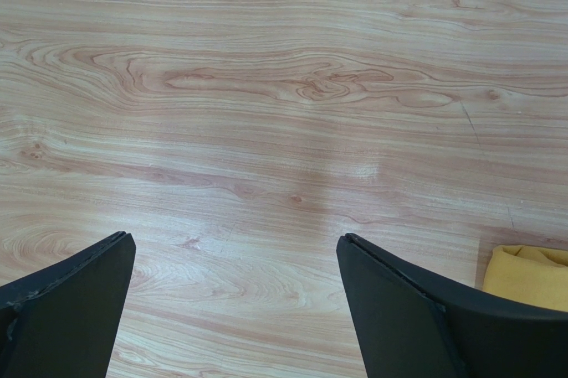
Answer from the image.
Say how far the tool tip is from the cloth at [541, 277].
Answer: approximately 24.8 cm
